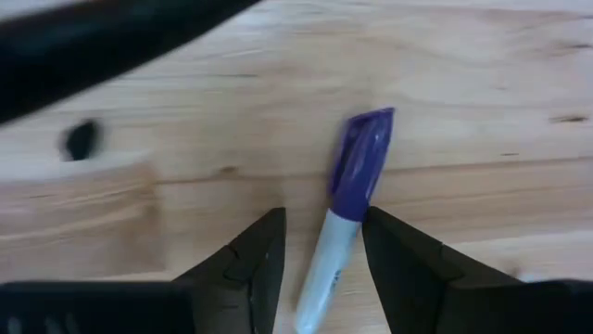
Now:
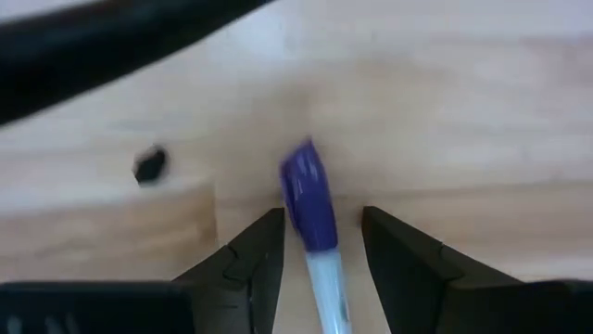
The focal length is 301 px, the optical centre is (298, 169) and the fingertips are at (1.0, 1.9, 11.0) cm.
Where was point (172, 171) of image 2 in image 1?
[104, 146]
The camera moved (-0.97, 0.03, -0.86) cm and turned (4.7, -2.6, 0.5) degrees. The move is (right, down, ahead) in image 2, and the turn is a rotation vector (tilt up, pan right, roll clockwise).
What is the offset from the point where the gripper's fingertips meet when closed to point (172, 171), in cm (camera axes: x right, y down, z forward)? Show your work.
Same point in image 1: (104, 146)
Lens distortion: small
Without the rotation = (104, 146) rotated by (-4.7, 2.6, -0.5) degrees = (123, 173)
Shift in x = 123 - 172 = -49 px
Pixels from centre = 123 - 298 = -175 px
Depth = (focal length × move right - pixels from centre × move ahead) / shift = (301 × (-0.97) - (-175) × (-0.86)) / (-49) = (-291.97 - 150.5) / (-49) = -442.47 / (-49) = 9.0 cm
Right of the camera = (x - centre x) × depth / focal length = (172 - 298) × 9.0 / 301 = -3.8 cm
Down from the camera = (y - centre y) × depth / focal length = (171 - 169) × 9.0 / 301 = 0.1 cm
Offset = (right, down, depth) - fingertips = (-3.8, 0.1, 9.0) - (1.0, 1.9, 11.0) = (-4.8, -1.8, -2.0) cm
Between the fingers? no
